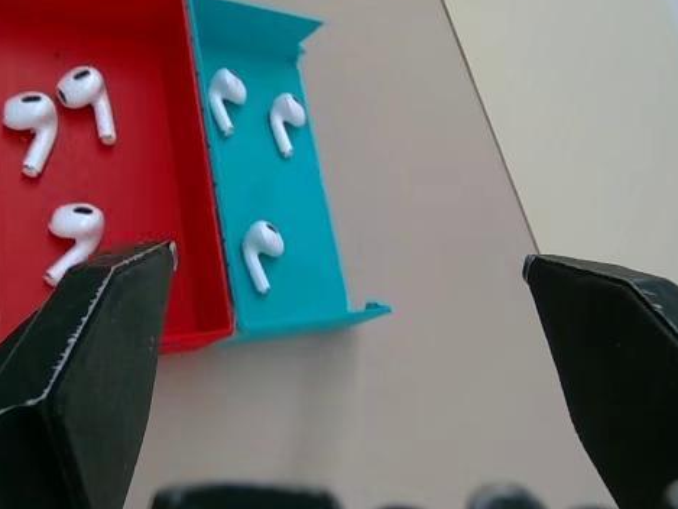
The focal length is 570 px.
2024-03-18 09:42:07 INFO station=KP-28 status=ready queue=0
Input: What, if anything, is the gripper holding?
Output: The gripper isn't holding anything.
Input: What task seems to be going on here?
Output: Sorting earbuds between two trays
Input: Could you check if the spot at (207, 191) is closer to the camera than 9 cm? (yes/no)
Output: no
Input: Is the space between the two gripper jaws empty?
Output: Yes, there is nothing between the jaws.
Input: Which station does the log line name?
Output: The log line names station KP-28.
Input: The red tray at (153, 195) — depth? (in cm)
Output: around 23.6 cm
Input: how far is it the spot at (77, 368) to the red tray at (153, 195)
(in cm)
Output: around 18.4 cm
